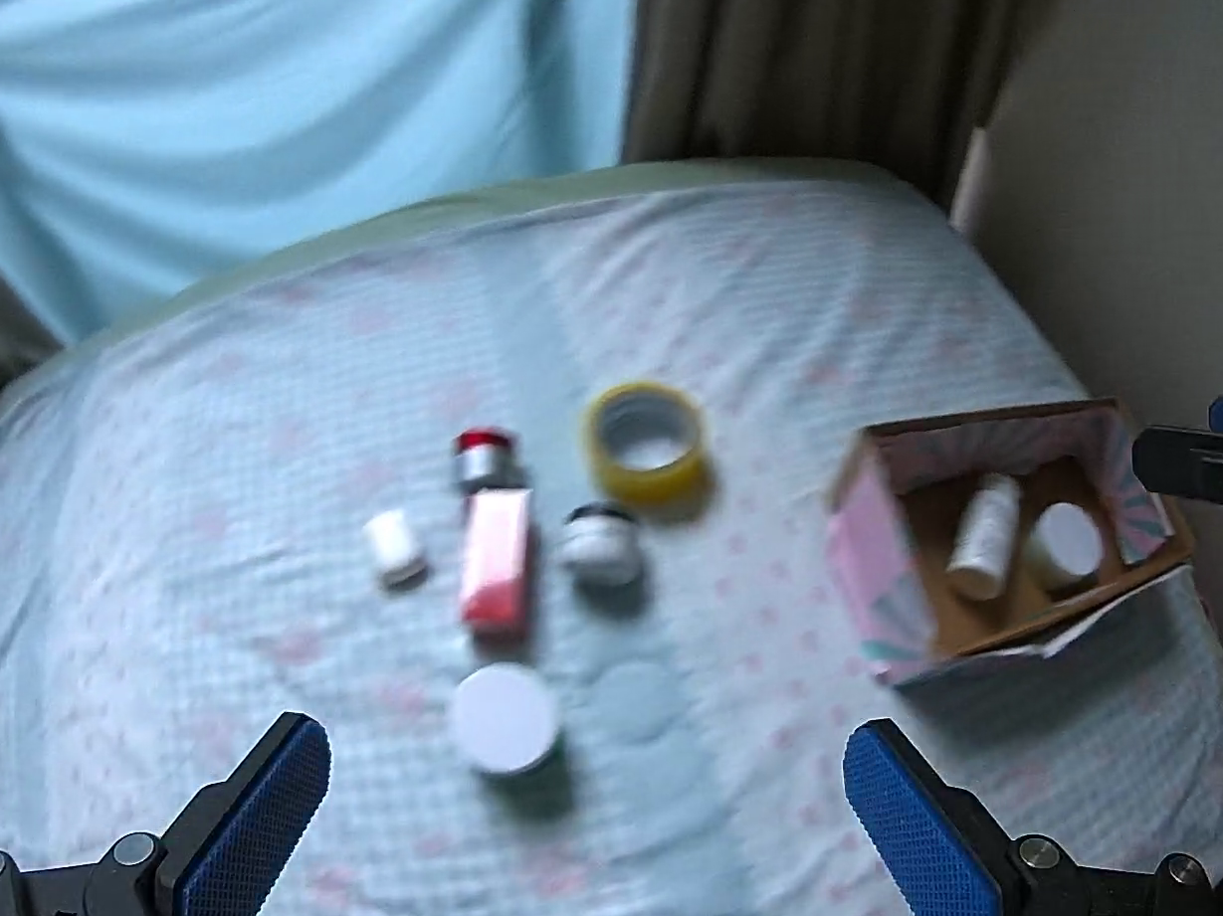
Measuring distance in pixels from the image's bottom edge, which of the small dark-rimmed jar near (602, 543) or the white-lidded green jar near (508, 732) is closer?
Options: the small dark-rimmed jar | the white-lidded green jar

the white-lidded green jar

Which side of the small white bottle near (396, 548) is the midpoint between the yellow tape roll and the small white bottle near (396, 548), left or right?
Options: right | left

right

